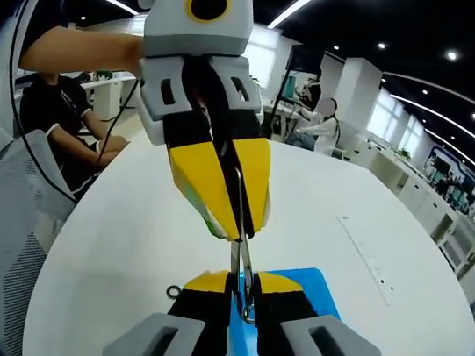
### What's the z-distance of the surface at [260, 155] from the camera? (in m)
It's 0.094 m away.

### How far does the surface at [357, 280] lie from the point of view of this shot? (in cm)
Somewhere near 24.7 cm.

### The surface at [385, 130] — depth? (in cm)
That's 402.1 cm.

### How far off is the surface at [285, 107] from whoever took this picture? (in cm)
It's roughly 210.2 cm from the lens.

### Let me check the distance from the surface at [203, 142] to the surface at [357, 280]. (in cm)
I'd say 34.7 cm.

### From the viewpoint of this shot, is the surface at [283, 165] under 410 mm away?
no

